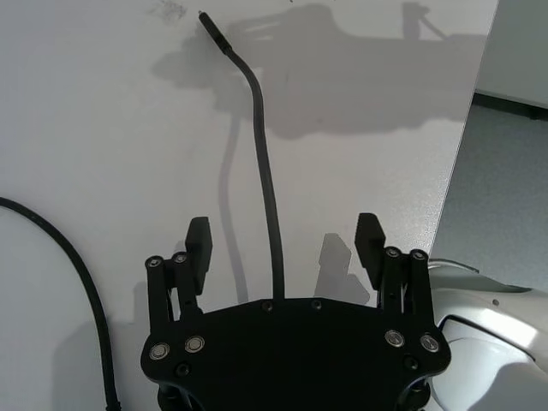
Prompt: For this image, is the point at x=317, y=232 less than 11 centimetres away from the camera?
1) Yes
2) No
Response: 2

Prompt: Find the distance between the point at x=317, y=232 and the point at x=161, y=113.
1) 5.6 centimetres
2) 2.6 centimetres
3) 1.2 centimetres
4) 12.3 centimetres
Response: 4

Prompt: Tell me: the point at x=92, y=365 or the point at x=467, y=397, which is nearer the camera?
1) the point at x=92, y=365
2) the point at x=467, y=397
Response: 1

